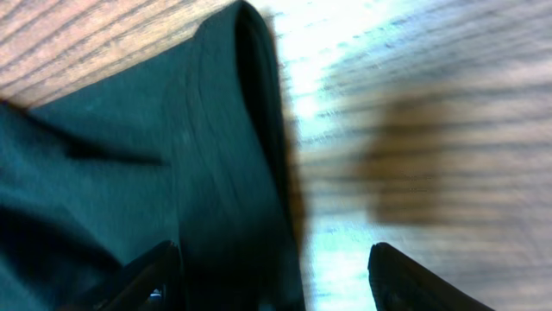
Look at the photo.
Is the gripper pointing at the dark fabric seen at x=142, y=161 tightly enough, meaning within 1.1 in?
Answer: No.
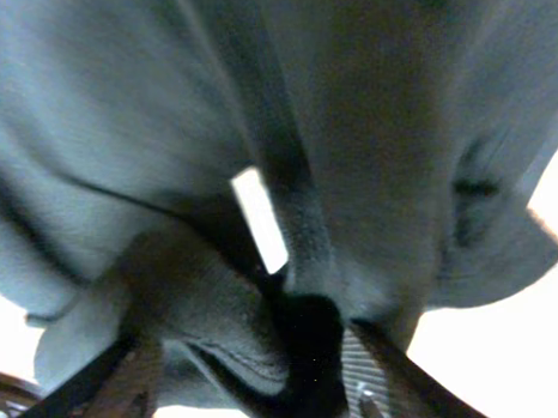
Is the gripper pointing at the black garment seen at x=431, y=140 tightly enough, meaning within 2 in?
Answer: No.
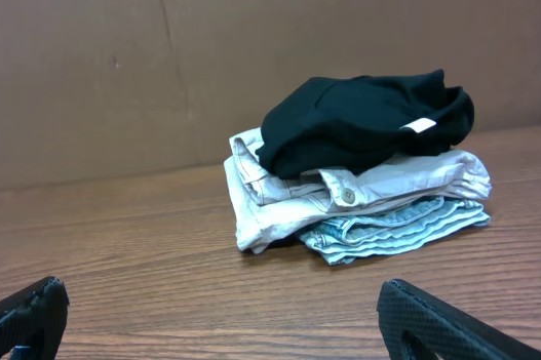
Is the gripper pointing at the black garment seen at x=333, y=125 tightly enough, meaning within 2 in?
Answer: No.
